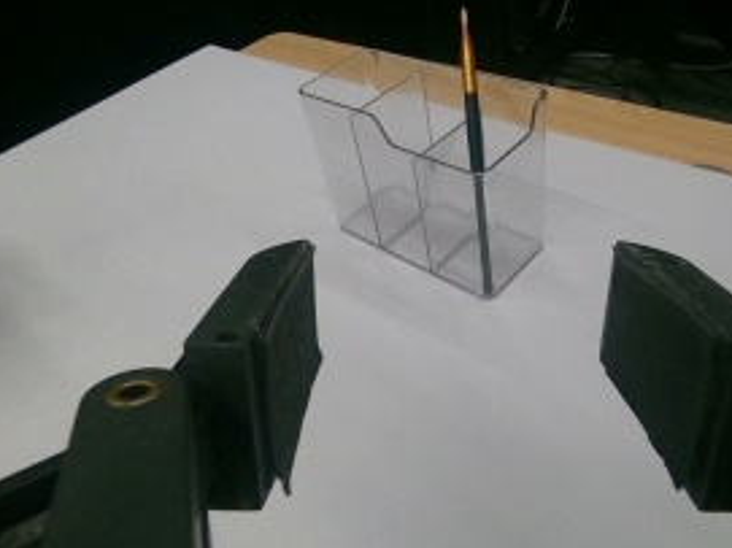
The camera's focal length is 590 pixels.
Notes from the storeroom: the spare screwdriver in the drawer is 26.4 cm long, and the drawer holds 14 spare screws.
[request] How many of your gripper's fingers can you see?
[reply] Two fingers.
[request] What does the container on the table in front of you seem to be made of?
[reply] It seems to be made of clear plastic.
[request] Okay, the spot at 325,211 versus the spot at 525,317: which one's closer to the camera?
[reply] the spot at 525,317
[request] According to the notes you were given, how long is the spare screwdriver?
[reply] The spare screwdriver is 26.4 cm long.
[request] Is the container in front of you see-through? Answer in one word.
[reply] Yes
